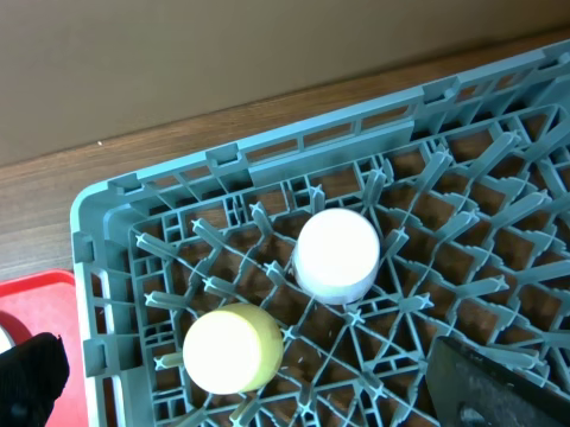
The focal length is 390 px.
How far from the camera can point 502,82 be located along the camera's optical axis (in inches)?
13.84

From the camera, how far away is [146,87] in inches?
15.45

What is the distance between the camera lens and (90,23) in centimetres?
30.6

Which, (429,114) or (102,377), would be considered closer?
(102,377)

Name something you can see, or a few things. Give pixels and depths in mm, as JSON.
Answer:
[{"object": "yellow cup", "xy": [232, 348], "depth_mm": 268}, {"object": "pink cup", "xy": [335, 256], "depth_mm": 279}]

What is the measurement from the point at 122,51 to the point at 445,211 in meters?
0.344

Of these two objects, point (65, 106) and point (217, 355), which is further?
point (65, 106)

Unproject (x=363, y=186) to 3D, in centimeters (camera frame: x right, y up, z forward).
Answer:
(7.8, 2.7, 39.6)

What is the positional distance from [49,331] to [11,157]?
22.8cm

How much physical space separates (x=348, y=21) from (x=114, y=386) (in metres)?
0.396

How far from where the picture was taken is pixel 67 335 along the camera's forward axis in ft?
1.302

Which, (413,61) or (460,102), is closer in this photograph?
(460,102)

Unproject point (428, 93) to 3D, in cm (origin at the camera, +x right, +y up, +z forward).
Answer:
(12.1, 10.3, 34.2)

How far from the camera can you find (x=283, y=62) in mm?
407

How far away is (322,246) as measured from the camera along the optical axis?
0.926 ft

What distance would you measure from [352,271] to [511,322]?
167 mm

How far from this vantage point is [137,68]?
36.5 cm

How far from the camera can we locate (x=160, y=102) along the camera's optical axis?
0.423 meters
